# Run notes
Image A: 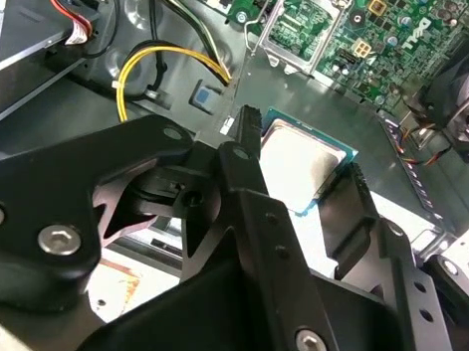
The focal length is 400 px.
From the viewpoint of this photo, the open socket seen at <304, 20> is 0.30 m away.
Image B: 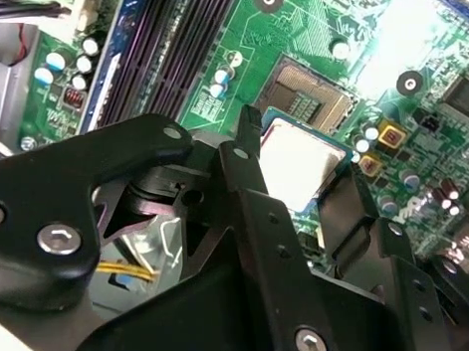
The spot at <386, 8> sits 0.16 m from the camera.
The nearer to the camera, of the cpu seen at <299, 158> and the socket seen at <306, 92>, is the cpu.
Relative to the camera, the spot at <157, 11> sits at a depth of 0.17 m.
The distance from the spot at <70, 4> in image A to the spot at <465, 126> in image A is 0.29 m.
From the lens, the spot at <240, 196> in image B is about 0.09 m away.
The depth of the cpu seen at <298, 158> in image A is 0.14 m.
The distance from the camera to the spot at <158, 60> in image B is 0.18 m.
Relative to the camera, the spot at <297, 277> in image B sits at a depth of 0.07 m.
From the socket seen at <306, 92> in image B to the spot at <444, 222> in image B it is 0.11 m.
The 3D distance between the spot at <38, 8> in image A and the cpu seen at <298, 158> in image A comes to 0.22 m.
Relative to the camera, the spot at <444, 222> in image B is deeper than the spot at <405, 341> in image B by 0.14 m.
